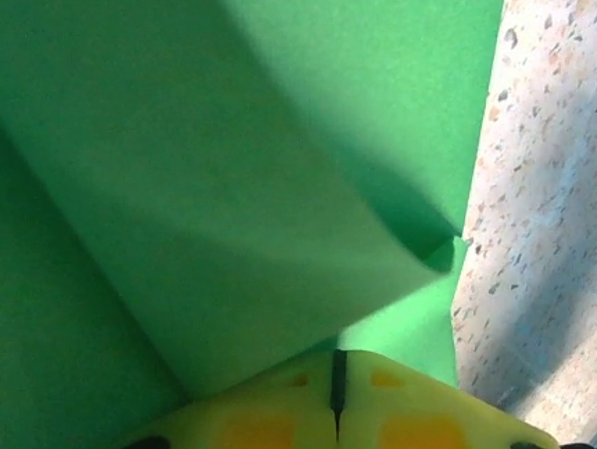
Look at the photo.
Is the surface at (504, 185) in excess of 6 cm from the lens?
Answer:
yes
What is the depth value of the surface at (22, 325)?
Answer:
Looking through the camera, the surface at (22, 325) is about 5.7 cm away.
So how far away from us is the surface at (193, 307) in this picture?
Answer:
The camera is separated from the surface at (193, 307) by 7.0 cm.
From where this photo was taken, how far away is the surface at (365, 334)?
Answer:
The distance between the lens and the surface at (365, 334) is 9.8 cm.
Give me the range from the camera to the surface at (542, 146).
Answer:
As far as I can tell, the surface at (542, 146) is 11.3 cm from the camera.
